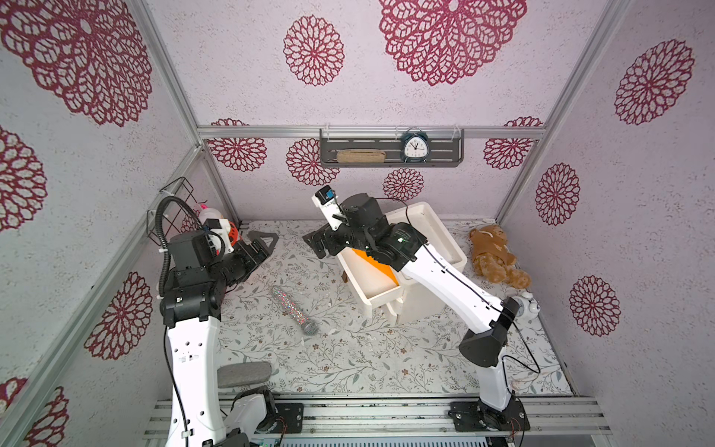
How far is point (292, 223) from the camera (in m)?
1.24
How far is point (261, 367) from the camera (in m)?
0.81
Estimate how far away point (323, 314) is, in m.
0.96
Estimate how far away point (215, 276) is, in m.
0.55
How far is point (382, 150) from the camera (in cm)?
91.9
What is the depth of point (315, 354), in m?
0.87
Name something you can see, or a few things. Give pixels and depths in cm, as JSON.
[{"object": "glitter silver microphone", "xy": [310, 328], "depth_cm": 87.5}, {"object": "grey oval sponge", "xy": [242, 373], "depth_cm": 79.1}, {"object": "green alarm clock", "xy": [415, 144], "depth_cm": 91.6}, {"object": "brown teddy bear", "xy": [492, 261], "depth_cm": 97.6}]
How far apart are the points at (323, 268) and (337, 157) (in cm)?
41.9
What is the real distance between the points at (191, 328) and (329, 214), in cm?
33.0
